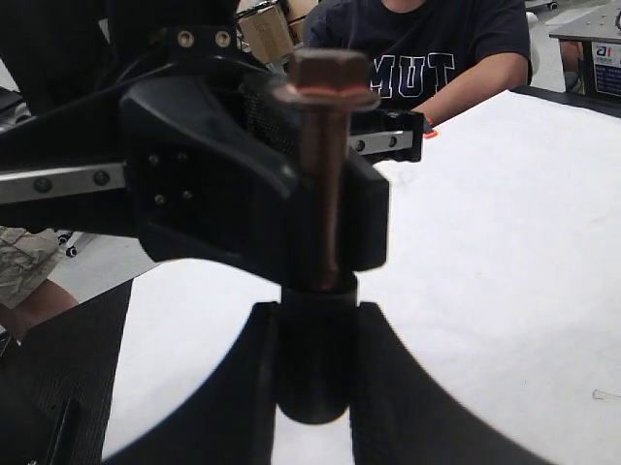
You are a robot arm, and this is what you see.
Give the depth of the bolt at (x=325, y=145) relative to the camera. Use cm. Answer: 9.5 centimetres.
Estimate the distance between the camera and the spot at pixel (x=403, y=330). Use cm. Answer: 38.8 centimetres.
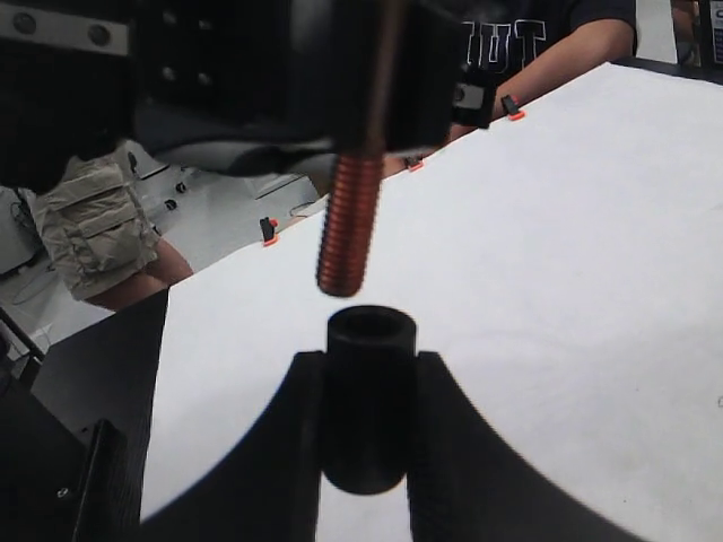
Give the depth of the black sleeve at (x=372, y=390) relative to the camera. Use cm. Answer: 10.2 centimetres.
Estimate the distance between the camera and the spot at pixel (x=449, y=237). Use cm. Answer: 50.9 centimetres.
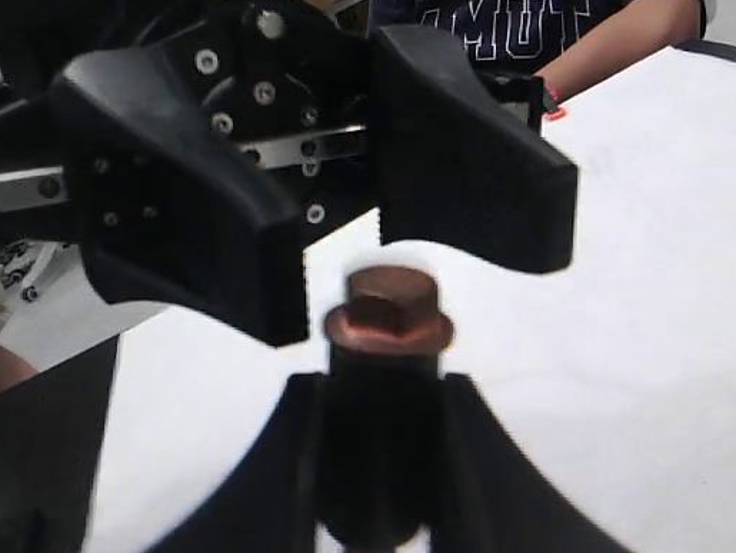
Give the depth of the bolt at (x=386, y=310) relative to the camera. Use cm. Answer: 10.2 centimetres.
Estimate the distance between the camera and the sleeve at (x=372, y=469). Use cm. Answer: 10.7 centimetres.
